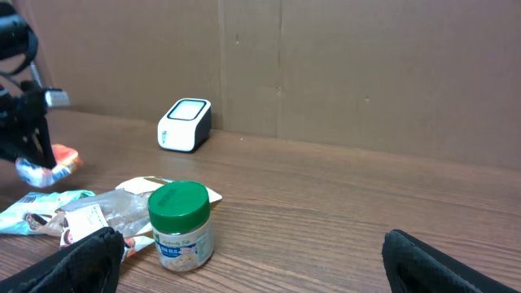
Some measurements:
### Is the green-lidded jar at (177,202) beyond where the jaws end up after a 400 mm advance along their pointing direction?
no

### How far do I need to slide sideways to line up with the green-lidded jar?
88 mm left

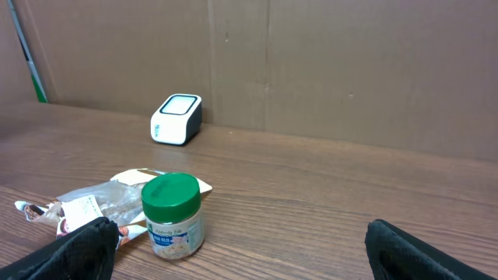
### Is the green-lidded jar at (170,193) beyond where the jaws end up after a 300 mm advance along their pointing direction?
no

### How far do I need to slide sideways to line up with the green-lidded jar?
88 mm left

